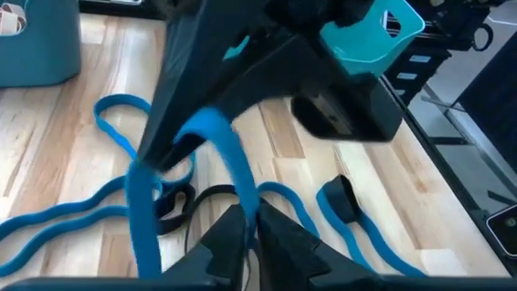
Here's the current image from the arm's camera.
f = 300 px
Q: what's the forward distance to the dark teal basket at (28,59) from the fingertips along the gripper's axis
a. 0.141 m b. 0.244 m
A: b. 0.244 m
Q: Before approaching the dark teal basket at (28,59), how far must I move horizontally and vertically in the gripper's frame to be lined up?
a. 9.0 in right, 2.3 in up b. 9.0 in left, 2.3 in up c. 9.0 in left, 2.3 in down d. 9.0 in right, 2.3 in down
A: b. 9.0 in left, 2.3 in up
